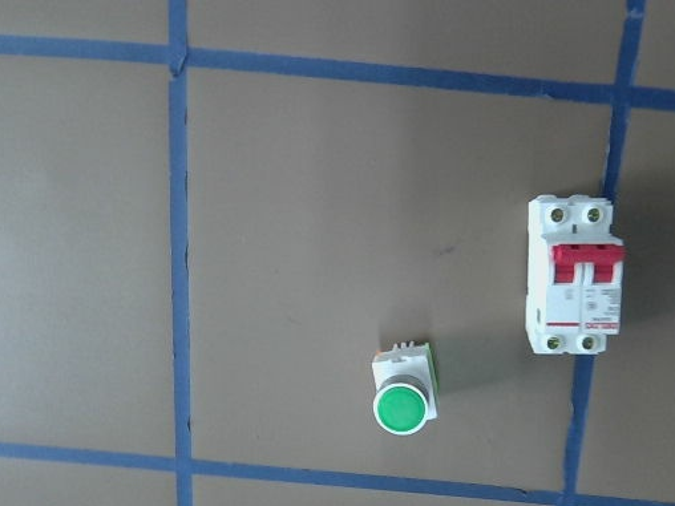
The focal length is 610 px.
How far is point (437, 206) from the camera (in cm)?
34.1
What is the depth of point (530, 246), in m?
0.34
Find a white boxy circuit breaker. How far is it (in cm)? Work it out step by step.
Location: (573, 304)
Opposite edges: (573, 352), (577, 195)
Apparent span = √((577 − 573)² + (352 − 195)²) = 157 px
True span ≈ 7.8 cm
Depth = focal length × true span / apparent span = 610 × 7.8 / 157 = 30.3 cm
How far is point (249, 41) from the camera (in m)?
0.33
